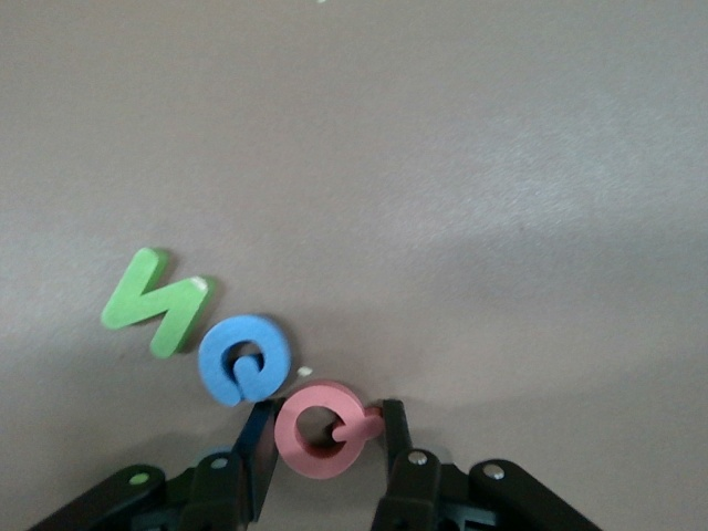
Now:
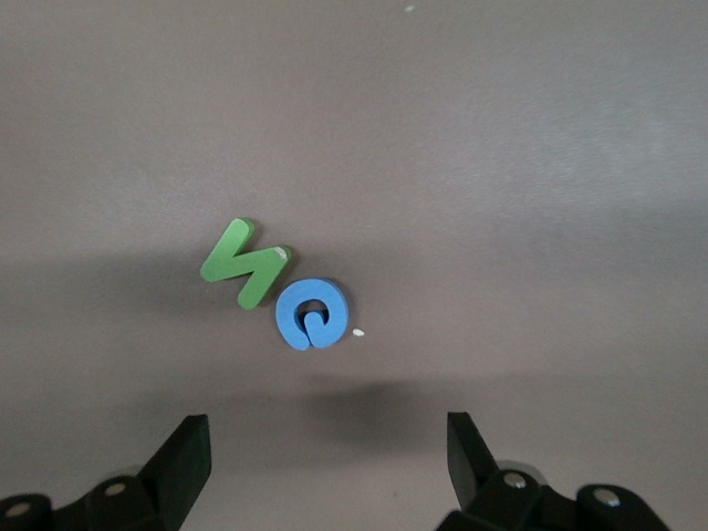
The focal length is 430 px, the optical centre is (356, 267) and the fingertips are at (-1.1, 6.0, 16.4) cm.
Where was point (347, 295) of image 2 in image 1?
[286, 331]
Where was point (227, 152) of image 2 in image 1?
[128, 174]
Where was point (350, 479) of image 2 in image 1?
out of view
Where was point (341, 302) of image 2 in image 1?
[279, 342]
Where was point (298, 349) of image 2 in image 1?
[227, 405]
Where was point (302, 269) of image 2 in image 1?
[229, 302]
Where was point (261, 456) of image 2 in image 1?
out of view
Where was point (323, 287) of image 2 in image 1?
[256, 324]
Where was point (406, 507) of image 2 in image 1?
out of view
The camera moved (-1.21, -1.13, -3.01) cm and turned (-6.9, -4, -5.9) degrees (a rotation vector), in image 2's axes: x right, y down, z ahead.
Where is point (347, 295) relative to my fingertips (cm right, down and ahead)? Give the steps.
Same point in image 1: (286, 331)
Lens distortion: small
Corrected for the turn = (286, 331) rotated by (6.9, 4, 5.9) degrees = (314, 273)
Parallax in x = 314 - 347 = -33 px
Pixels from centre = 314 - 356 = -42 px
Depth = (focal length * move right - pixels from centre * move ahead) / parallax = (430 * (-1.21) - (-42) * (-3.01)) / (-33) = (-520.3 - 126.42) / (-33) = -646.72 / (-33) = 19.6 cm
Right of the camera = (x - centre x) * depth / focal length = (347 - 356) * 19.6 / 430 = -0.4 cm
Down from the camera = (y - centre y) * depth / focal length = (295 - 267) * 19.6 / 430 = 1.3 cm
Offset = (right, down, depth) - fingertips = (-0.4, 1.3, 19.6) - (-1.1, 6.0, 16.4) = (0.7, -4.7, 3.2) cm
Between the fingers? no
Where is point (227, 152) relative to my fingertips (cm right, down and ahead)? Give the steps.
Same point in image 1: (128, 174)
Lens distortion: small
Corrected for the turn = (128, 174) rotated by (6.9, 4, 5.9) degrees = (171, 100)
Parallax in x = 171 - 227 = -56 px
Pixels from centre = 171 - 356 = -185 px
Depth = (focal length * move right - pixels from centre * move ahead) / parallax = (430 * (-1.21) - (-185) * (-3.01)) / (-56) = (-520.3 - 556.85) / (-56) = -1077.15 / (-56) = 19.2 cm
Right of the camera = (x - centre x) * depth / focal length = (227 - 356) * 19.2 / 430 = -5.8 cm
Down from the camera = (y - centre y) * depth / focal length = (152 - 267) * 19.2 / 430 = -5.1 cm
Offset = (right, down, depth) - fingertips = (-5.8, -5.1, 19.2) - (-1.1, 6.0, 16.4) = (-4.7, -11.1, 2.8) cm
Between the fingers? no
